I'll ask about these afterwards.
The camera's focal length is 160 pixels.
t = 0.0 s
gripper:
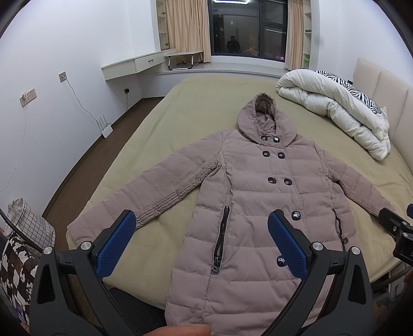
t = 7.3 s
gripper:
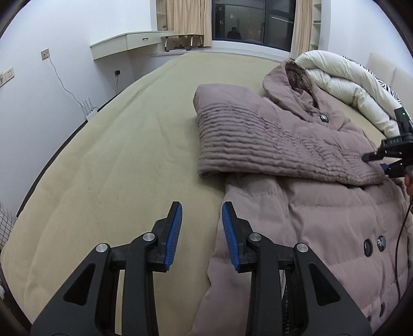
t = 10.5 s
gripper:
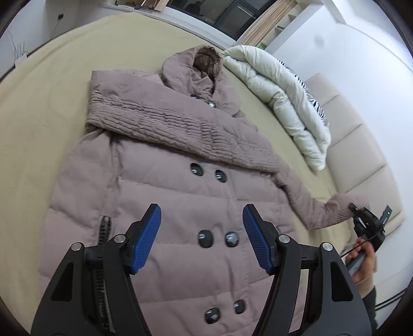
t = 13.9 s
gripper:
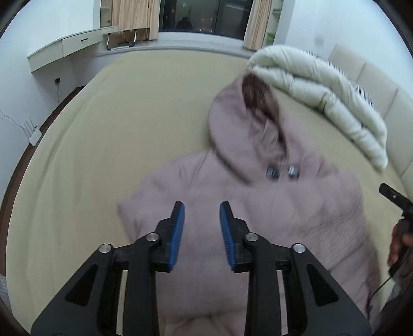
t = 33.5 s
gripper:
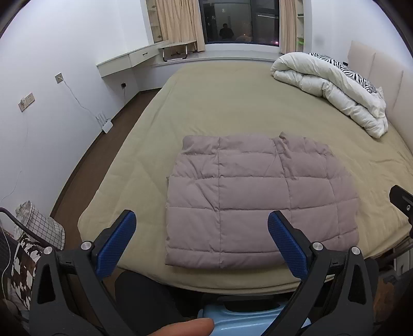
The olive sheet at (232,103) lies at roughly 661 mm from the camera.
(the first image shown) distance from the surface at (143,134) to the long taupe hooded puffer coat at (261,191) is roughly 503 mm
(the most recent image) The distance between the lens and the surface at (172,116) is 626 mm.
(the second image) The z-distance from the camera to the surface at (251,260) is 64 mm.
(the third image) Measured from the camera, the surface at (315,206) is 406 mm away.
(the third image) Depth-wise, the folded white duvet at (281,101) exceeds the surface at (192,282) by 564 mm.
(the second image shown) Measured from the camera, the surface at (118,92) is 1668 mm away.
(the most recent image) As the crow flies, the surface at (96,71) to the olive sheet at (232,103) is 1617 mm.
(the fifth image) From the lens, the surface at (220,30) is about 2067 mm away.
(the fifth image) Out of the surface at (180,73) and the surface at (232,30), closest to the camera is the surface at (180,73).
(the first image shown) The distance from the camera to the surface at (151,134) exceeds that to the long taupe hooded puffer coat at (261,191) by 255 mm.
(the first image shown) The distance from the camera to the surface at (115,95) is 1670 mm.
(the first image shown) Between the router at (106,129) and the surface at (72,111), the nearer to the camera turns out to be the surface at (72,111).
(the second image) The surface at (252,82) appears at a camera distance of 441 mm.
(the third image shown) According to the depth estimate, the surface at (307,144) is 663 mm from the camera.
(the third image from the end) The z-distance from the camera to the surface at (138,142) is 197 mm.
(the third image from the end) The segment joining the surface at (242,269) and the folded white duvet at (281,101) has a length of 791 mm.
